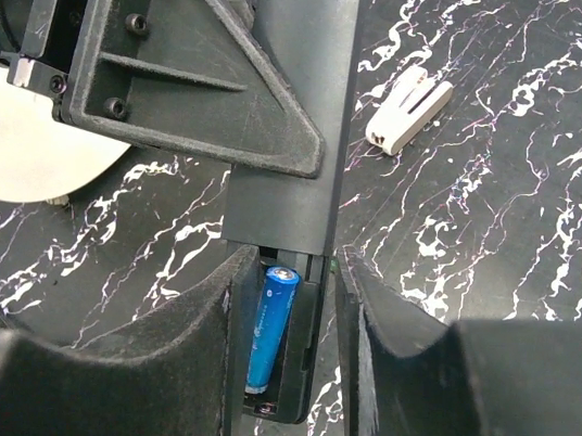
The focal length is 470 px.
what's the side-to-side gap from the fingers to the blue battery near (275, 306)
(in cm)
Answer: 0.6 cm left
How far is the blue battery near (275, 306) from me, looking through this camera? (in cm)
Answer: 14.8 cm
